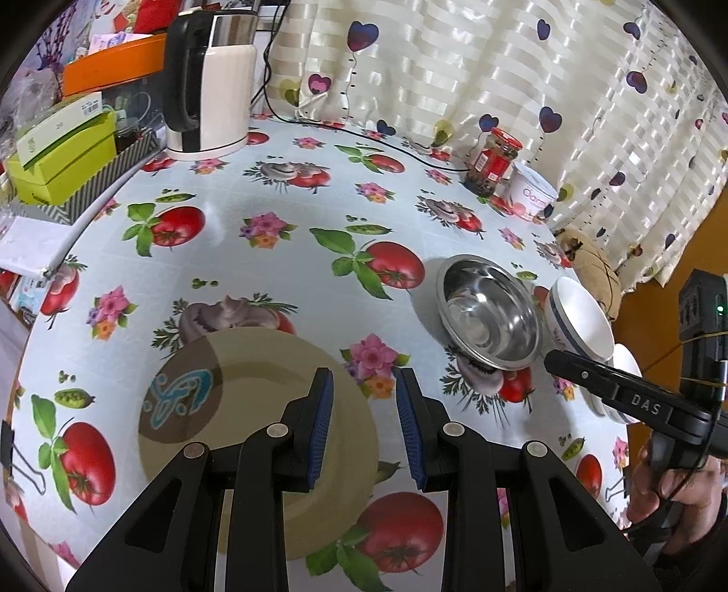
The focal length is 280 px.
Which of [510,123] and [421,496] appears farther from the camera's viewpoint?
[510,123]

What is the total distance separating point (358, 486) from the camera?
144mm

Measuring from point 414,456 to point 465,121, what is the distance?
1.966 ft

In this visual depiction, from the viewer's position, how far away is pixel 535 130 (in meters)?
0.456

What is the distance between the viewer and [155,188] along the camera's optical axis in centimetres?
26.9

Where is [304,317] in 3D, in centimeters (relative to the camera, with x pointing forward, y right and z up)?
(22.9, -4.8, -1.0)

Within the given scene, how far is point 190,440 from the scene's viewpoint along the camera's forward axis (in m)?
0.131

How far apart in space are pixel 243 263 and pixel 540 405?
333 mm

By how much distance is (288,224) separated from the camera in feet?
0.939

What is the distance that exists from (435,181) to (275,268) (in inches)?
13.70

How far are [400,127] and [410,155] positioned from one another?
0.261 ft

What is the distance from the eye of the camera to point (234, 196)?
293mm

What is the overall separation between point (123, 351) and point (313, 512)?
0.620ft

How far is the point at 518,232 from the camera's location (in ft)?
1.446

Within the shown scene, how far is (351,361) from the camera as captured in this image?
8.61 inches

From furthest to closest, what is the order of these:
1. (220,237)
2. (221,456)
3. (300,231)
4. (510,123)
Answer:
(510,123) > (300,231) > (220,237) > (221,456)

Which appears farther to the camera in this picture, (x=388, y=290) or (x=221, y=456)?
(x=388, y=290)

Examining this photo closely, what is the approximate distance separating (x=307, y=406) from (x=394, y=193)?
355 mm

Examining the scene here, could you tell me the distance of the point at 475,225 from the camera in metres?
0.399

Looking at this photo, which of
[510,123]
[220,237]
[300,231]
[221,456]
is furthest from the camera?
[510,123]

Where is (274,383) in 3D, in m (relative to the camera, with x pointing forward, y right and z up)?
(0.169, -0.056, -0.050)

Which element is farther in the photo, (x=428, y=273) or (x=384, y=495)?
(x=428, y=273)

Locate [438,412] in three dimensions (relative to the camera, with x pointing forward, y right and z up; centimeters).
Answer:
(8.7, 2.6, -3.6)
